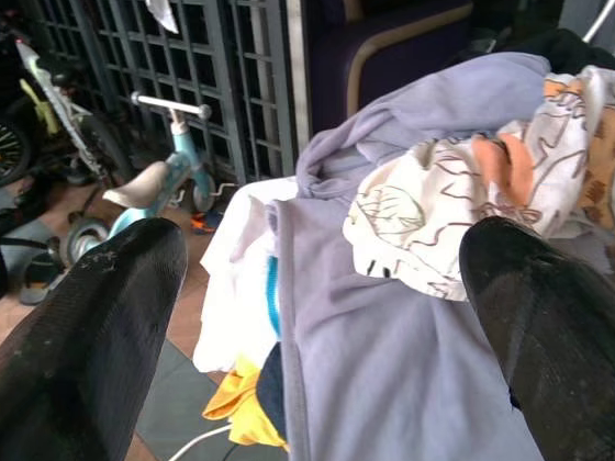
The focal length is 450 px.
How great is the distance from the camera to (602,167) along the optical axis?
10.61 inches

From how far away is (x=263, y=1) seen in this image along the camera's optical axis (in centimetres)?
108.9

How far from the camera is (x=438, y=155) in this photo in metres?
0.261

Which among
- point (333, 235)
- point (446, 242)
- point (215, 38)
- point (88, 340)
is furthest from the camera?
point (215, 38)

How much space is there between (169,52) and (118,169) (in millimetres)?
387

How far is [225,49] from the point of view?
1174 millimetres

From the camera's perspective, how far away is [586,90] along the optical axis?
27.9 centimetres

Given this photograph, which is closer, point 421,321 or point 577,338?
point 577,338

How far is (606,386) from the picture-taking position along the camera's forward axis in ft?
0.203

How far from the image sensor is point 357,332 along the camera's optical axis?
0.878 feet

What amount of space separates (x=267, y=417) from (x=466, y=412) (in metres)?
0.142

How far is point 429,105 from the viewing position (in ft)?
1.075

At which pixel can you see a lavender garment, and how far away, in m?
(383, 361), 0.257 m

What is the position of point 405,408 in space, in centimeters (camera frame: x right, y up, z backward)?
(5.3, -9.6, -24.5)

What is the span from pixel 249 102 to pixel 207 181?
11.64 inches

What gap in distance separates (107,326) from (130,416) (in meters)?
0.020

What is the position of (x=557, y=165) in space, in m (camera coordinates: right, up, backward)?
(0.138, 0.036, -0.250)

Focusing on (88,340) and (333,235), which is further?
(333,235)
